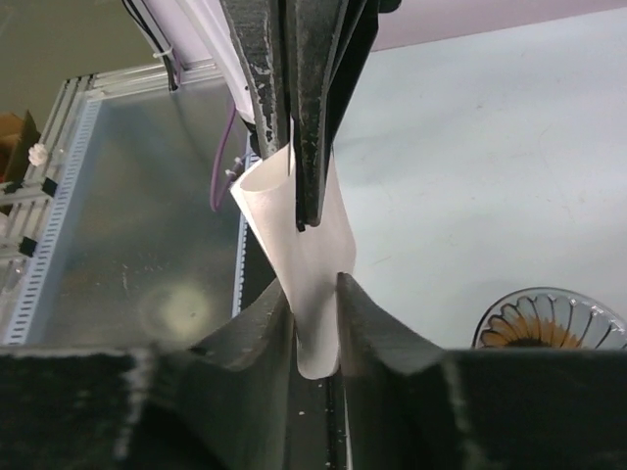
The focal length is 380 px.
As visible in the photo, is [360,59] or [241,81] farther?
[241,81]

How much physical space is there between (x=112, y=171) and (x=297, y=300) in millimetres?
704

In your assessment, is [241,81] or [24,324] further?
[24,324]

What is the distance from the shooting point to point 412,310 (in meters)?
0.486

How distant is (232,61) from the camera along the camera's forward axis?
0.422 m

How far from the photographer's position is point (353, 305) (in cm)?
10.7

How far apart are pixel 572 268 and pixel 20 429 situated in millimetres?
554

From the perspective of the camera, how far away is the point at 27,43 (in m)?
1.325

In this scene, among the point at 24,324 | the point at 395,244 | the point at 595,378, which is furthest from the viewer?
the point at 24,324

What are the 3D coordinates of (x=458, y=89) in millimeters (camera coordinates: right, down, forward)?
(231, -243, 627)

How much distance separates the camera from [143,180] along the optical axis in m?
0.679

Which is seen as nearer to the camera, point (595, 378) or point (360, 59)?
point (595, 378)

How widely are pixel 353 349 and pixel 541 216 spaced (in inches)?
19.76

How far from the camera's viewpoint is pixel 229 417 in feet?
0.181

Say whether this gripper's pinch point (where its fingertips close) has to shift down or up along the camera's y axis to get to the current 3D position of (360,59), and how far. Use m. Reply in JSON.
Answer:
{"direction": "up", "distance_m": 0.077}

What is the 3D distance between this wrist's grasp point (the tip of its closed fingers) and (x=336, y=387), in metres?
0.358

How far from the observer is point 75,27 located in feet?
4.165

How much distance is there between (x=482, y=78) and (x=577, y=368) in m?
0.700

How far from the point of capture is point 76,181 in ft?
2.338

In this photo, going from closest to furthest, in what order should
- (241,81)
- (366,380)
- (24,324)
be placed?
(366,380)
(241,81)
(24,324)

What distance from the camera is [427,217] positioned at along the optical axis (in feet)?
1.765

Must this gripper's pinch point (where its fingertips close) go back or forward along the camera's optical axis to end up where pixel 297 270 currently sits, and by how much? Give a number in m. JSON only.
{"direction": "back", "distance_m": 0.025}

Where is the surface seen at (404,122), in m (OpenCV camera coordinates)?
(0.139, -0.185, 0.619)

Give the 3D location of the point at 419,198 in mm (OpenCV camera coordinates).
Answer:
(147, -56, 554)

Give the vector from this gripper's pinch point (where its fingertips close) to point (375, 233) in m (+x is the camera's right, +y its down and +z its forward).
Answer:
(0.083, -0.022, 0.395)

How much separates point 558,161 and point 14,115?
1.330 meters

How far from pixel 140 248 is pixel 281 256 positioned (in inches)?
22.45
